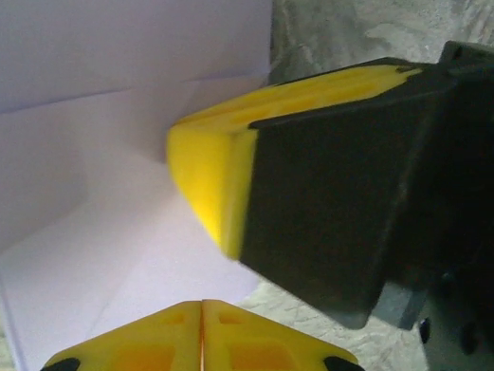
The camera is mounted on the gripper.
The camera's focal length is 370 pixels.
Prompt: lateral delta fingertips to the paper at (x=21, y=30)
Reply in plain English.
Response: The lateral offset of the paper at (x=21, y=30) from the gripper fingertips is 1.6 in to the left.

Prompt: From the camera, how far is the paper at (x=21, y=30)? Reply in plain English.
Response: The z-distance from the camera to the paper at (x=21, y=30) is 3.3 in.

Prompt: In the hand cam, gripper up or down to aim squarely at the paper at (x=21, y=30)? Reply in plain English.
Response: Going by the hand-eye camera, the hand must shift toward the paper at (x=21, y=30) up.

